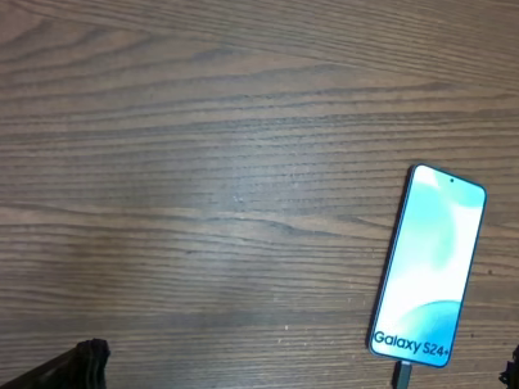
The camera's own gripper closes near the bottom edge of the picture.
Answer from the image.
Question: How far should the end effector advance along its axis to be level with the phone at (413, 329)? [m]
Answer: roughly 0.191m

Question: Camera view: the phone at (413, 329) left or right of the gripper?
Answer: right

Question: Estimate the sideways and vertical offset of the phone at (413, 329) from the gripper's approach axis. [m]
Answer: right: 0.078m, down: 0.150m

